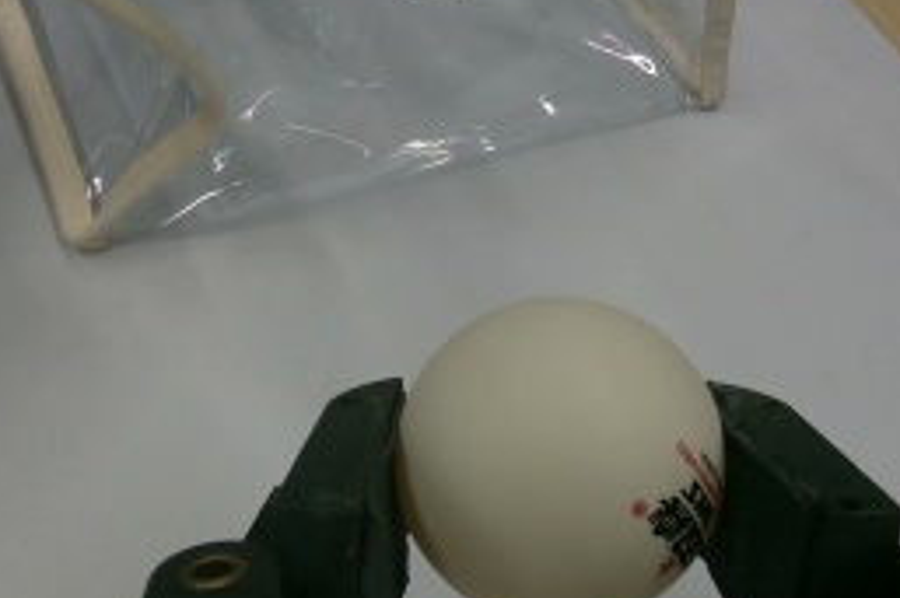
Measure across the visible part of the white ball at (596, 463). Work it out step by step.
Physical size ≈ 3.5 cm
Endpoints: (400, 463), (723, 463)
Size in the image = 723 − 400 = 323 px
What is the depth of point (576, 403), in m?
0.077
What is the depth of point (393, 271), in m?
0.252
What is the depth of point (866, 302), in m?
0.275
